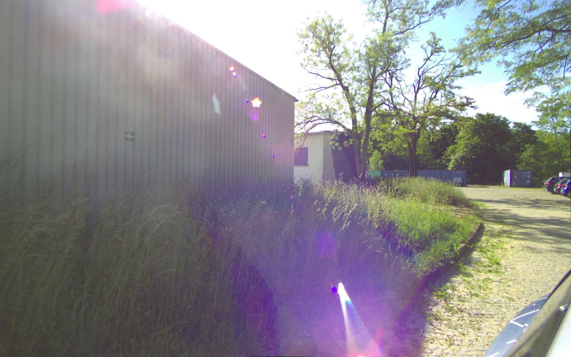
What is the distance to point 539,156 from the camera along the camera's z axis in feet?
207

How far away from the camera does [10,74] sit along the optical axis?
4.63m

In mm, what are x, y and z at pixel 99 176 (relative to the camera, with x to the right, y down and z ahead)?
(-3557, 23, 5763)

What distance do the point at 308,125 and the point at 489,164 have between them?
5186cm

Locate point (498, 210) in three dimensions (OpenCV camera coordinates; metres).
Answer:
(10.56, 1.65, 14.35)

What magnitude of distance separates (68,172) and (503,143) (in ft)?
228

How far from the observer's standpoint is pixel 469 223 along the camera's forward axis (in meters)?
8.61

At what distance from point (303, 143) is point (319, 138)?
1.43 metres

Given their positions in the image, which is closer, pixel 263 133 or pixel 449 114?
pixel 263 133

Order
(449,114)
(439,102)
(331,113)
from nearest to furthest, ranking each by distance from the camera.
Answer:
1. (331,113)
2. (439,102)
3. (449,114)

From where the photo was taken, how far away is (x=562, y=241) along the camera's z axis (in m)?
7.17

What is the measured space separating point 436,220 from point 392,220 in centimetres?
137

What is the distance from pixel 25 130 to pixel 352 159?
78.9ft

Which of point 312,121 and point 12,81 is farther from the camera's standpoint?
point 312,121

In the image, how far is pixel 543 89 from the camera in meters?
15.0

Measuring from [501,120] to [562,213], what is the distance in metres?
55.0

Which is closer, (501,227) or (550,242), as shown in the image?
(550,242)

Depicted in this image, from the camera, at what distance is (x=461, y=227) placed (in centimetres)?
810

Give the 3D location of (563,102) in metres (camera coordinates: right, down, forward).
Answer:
(46.76, -11.53, 49.02)

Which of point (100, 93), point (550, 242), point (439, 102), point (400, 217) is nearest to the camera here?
point (100, 93)

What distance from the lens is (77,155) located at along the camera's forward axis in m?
5.45

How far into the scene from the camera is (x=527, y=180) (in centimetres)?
4235

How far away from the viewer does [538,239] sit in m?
7.48
